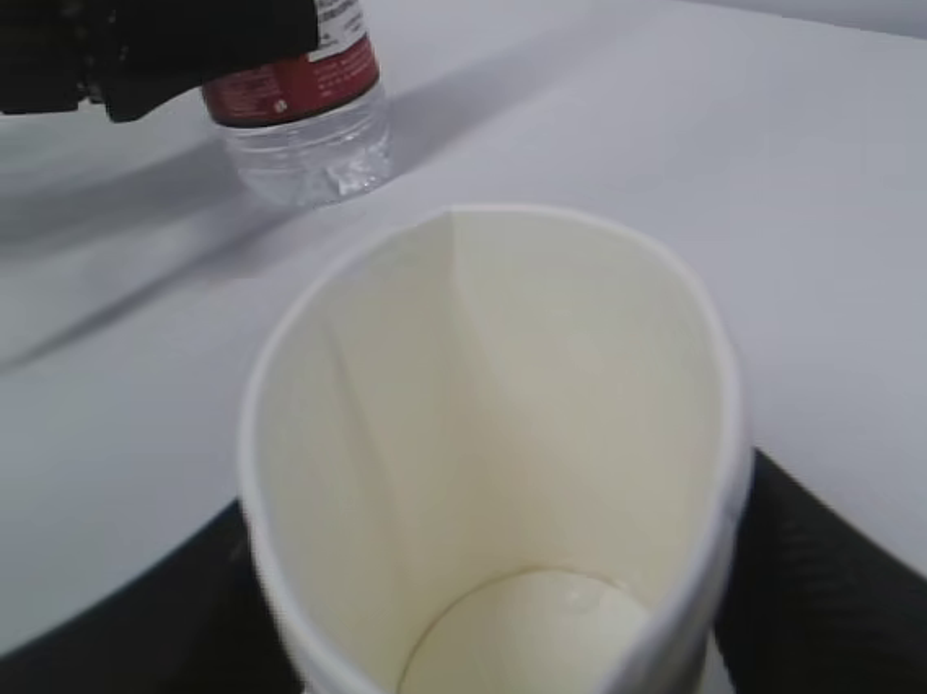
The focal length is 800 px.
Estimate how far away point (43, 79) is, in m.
0.249
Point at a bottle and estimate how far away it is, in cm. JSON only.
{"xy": [305, 127], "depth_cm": 30.9}
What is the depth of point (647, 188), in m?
0.309
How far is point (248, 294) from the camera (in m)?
0.291
